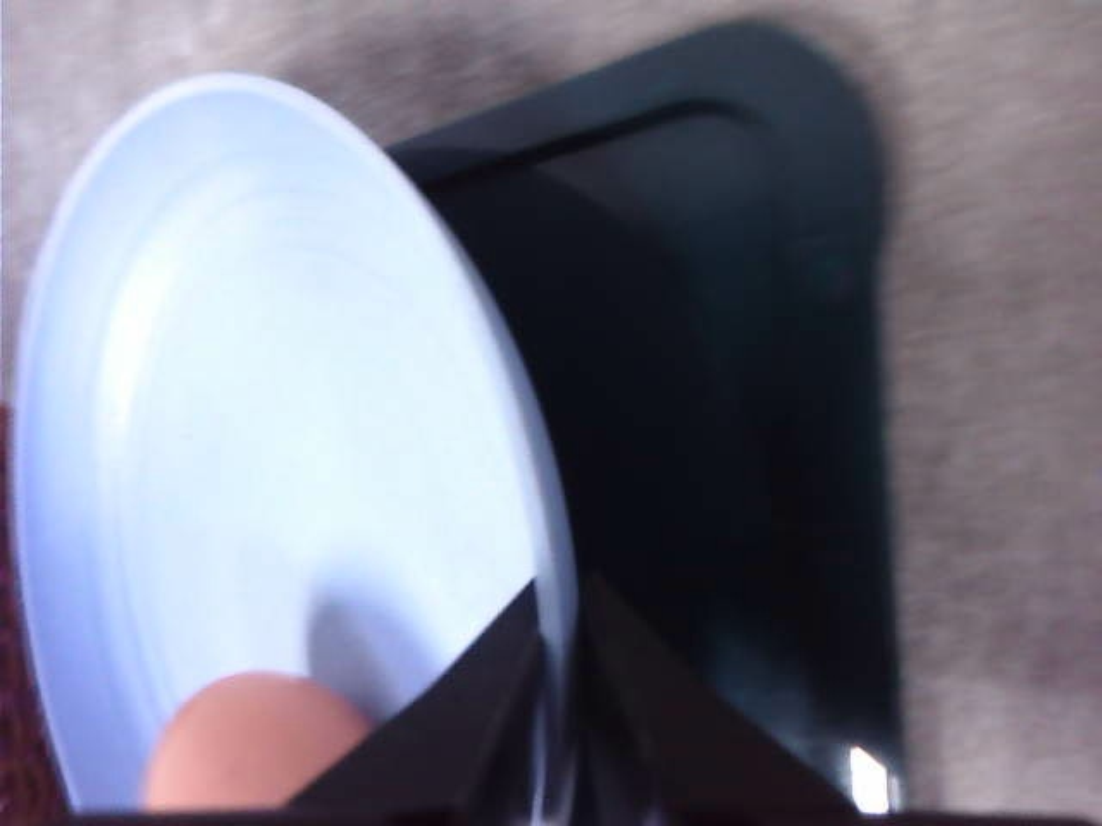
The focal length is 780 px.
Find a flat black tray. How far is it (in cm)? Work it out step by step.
Position in the image: (741, 345)
Edges: (600, 69), (902, 720)
Size in the image = sqrt((902 - 600)**2 + (720 - 69)**2) = 718 px
True size ~ 11.0 cm
Depth = focal length * true size / size in the image = 780 * 11.0 / 718 = 11.9 cm
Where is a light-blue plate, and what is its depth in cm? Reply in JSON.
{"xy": [260, 381], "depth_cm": 18.0}
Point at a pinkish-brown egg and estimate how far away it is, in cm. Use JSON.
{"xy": [243, 742], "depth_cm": 14.9}
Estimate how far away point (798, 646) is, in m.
0.119
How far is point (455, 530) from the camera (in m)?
0.141
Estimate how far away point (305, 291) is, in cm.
16.3
